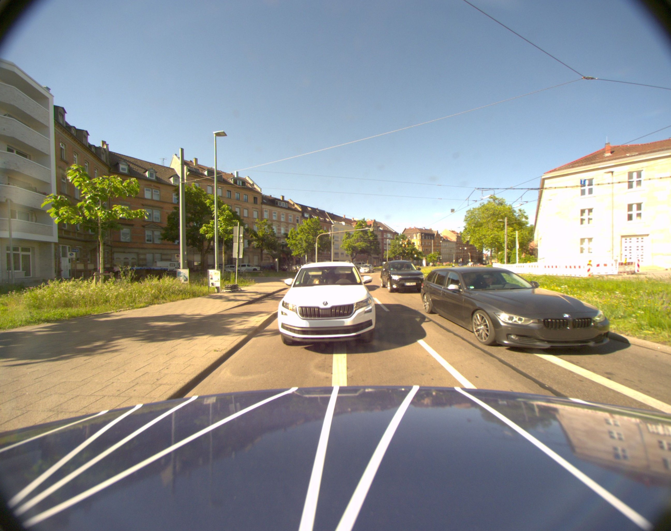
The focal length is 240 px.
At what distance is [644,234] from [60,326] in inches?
1786

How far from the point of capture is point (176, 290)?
1058 centimetres

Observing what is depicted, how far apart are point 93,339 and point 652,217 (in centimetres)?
4453

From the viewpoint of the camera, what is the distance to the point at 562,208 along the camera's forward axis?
29653mm

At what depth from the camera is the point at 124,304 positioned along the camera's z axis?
27.5 feet

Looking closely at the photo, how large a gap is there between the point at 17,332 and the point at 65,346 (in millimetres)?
2273

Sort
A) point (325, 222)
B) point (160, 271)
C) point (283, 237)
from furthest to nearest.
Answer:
1. point (325, 222)
2. point (283, 237)
3. point (160, 271)

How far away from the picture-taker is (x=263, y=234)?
38.2 metres

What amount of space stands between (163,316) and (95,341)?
2503mm

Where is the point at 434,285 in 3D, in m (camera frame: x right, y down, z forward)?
(2.80, 0.49, 6.79)

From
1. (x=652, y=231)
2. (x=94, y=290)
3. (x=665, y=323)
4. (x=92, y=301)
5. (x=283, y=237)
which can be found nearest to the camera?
(x=665, y=323)

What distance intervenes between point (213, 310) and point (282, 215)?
5551 centimetres

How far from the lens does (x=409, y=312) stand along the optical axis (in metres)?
7.92

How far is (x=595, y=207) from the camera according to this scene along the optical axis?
27.9 metres

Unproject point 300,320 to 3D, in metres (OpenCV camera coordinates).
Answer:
(-0.61, 0.88, 3.96)

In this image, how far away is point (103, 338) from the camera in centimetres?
520

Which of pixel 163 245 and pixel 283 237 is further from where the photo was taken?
pixel 283 237

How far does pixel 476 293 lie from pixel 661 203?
120ft

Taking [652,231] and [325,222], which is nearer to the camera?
[652,231]

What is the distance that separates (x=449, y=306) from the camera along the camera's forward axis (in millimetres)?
5485

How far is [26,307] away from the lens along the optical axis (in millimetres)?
7628

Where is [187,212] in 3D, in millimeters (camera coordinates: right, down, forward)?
(-17979, -6604, 28286)

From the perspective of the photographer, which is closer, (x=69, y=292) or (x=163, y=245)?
(x=69, y=292)
